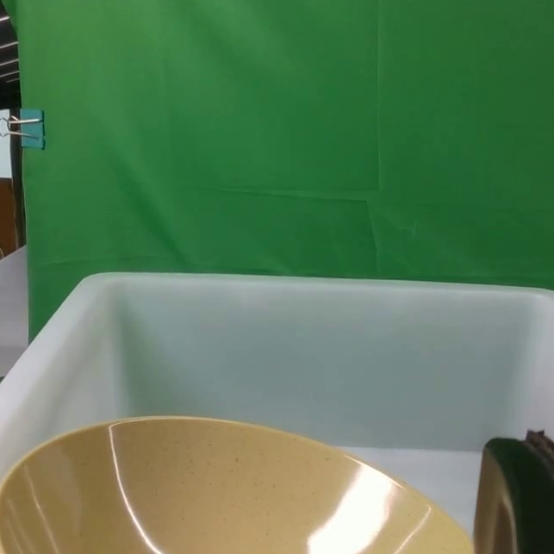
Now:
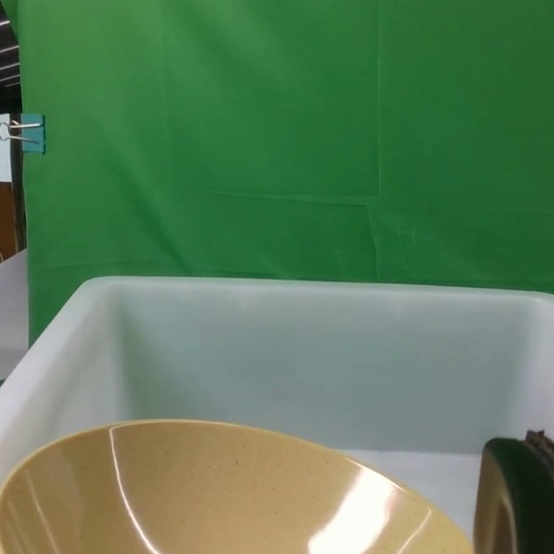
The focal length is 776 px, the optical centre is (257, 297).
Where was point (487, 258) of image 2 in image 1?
[487, 254]
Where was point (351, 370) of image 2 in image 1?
[351, 367]
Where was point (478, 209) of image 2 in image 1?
[479, 206]
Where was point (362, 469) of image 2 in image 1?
[362, 467]
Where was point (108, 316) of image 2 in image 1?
[107, 313]
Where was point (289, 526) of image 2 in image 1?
[288, 524]
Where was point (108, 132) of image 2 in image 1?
[107, 128]
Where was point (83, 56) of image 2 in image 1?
[82, 52]
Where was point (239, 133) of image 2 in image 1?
[239, 130]
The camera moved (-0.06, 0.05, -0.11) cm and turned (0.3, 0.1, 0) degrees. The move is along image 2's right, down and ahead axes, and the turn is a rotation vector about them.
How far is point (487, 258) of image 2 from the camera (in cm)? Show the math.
Same point in image 1: (487, 254)
Lens distortion: small
Corrected for the turn = (487, 254) rotated by (-0.3, -0.1, 0) degrees = (485, 258)
Shift in x = 485 − 487 = -2 px, too small to triangulate
Depth by eye ≈ 67.7 cm
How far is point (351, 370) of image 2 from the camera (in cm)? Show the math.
Same point in image 1: (351, 367)
Lens distortion: small
Corrected for the turn = (351, 367) rotated by (-0.3, -0.1, 0) degrees = (350, 371)
Shift in x = 350 − 351 = -1 px, too small to triangulate
Depth by eye ≈ 67.3 cm
